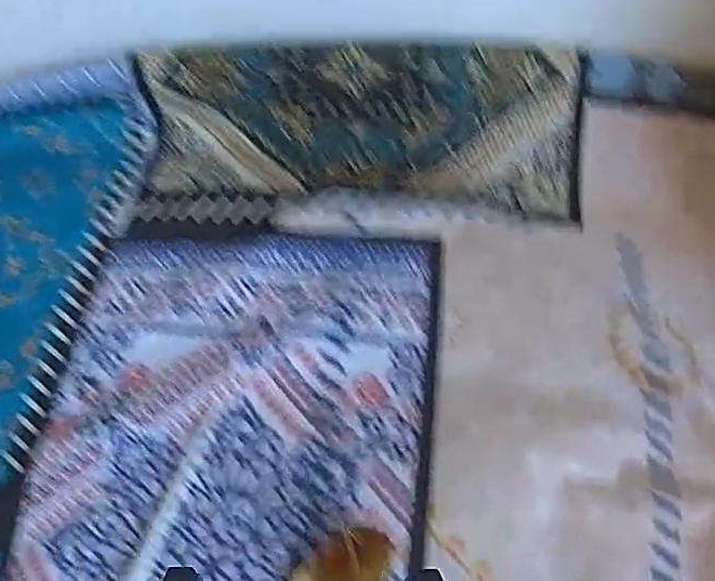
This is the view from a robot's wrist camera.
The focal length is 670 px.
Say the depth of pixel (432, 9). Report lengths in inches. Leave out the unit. 12.8
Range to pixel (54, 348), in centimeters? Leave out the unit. 30.2
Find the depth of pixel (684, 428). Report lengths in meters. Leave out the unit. 0.265
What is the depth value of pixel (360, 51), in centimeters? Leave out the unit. 33.6
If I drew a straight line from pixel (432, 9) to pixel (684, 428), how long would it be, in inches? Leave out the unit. 9.2
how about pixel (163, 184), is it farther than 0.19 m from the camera Yes
